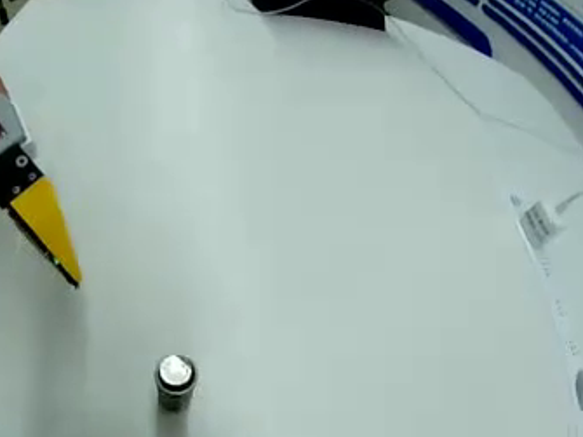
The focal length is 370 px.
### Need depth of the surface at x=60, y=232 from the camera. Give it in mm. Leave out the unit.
139

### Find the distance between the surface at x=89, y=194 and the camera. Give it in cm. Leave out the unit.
21.5

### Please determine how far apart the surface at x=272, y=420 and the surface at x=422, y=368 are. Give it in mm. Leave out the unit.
102

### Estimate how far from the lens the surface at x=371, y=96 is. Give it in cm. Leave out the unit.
38.7

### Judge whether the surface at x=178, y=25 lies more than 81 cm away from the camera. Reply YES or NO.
NO.

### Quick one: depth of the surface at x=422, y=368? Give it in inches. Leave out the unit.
8.2

